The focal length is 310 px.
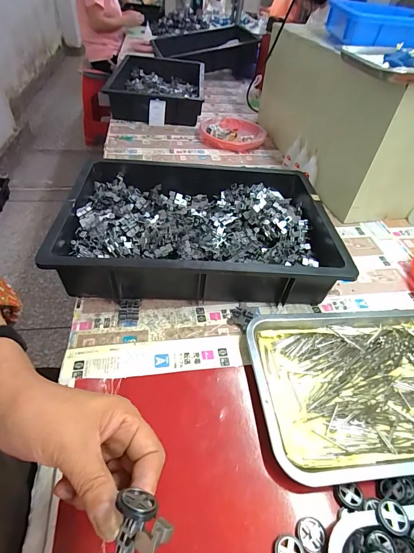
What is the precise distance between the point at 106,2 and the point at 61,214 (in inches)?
95.82

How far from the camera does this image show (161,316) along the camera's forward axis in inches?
18.73

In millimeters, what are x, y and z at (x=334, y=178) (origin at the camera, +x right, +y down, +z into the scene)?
(395, -305, 950)

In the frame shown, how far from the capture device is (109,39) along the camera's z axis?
2188 mm

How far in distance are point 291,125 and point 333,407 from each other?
1.041 meters

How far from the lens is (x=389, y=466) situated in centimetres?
33.8

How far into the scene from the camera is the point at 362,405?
15.75 inches

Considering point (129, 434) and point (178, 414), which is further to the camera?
point (178, 414)

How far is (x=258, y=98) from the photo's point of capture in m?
1.295

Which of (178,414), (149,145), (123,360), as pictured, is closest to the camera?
(178,414)

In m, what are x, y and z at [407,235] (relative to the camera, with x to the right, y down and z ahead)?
(0.448, -0.092, 0.695)

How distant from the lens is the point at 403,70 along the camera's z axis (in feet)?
1.552

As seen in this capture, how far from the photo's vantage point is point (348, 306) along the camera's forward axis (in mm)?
530

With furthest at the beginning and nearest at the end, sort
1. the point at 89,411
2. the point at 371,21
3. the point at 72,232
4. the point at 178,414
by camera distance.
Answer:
the point at 371,21, the point at 72,232, the point at 178,414, the point at 89,411

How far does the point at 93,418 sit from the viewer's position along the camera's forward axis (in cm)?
23.3

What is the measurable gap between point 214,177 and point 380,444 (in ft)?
1.734

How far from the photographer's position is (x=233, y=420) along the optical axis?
374 millimetres

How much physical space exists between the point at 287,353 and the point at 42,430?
1.049 feet

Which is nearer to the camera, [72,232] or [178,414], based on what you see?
[178,414]

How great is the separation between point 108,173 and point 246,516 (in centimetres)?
59.9

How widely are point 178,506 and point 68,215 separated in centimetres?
42.0

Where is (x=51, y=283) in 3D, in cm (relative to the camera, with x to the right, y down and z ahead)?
(-71.5, 3.1, 142.1)

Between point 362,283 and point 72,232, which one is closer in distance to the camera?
point 72,232
